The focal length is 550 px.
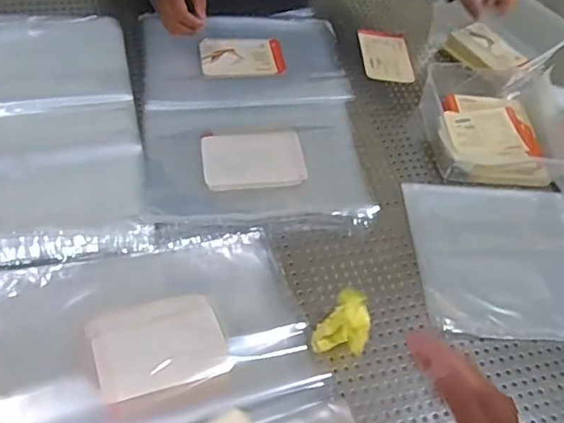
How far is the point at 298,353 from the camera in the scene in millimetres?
602

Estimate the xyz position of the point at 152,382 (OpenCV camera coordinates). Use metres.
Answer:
(-0.129, 0.170, 0.545)

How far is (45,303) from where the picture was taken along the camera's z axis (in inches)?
22.42

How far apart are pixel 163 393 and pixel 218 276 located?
0.509 ft

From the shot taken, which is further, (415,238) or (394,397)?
(415,238)

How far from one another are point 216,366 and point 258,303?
0.100 metres

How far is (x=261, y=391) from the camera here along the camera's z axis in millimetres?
570

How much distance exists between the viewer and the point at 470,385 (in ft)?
1.390

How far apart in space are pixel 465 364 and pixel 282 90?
1.797 feet

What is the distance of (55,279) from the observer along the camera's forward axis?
59.0 centimetres

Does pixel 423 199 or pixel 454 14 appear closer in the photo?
pixel 423 199

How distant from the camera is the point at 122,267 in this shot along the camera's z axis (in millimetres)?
626

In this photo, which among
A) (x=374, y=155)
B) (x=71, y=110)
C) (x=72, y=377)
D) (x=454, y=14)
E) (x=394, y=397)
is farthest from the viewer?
(x=454, y=14)

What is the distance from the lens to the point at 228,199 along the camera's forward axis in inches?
28.61

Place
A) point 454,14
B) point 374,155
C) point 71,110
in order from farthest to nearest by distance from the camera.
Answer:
point 454,14 > point 374,155 > point 71,110

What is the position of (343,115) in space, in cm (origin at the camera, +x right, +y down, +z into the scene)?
(9.3, -14.5, 84.8)

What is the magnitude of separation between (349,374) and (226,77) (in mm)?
492

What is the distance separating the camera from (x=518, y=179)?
0.815 metres

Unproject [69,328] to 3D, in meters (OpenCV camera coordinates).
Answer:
(-0.218, 0.120, 0.557)

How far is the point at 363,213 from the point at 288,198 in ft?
0.332

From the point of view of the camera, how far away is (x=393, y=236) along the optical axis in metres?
0.735

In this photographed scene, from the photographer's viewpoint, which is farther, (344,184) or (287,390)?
(344,184)

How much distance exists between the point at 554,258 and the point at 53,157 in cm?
67.0
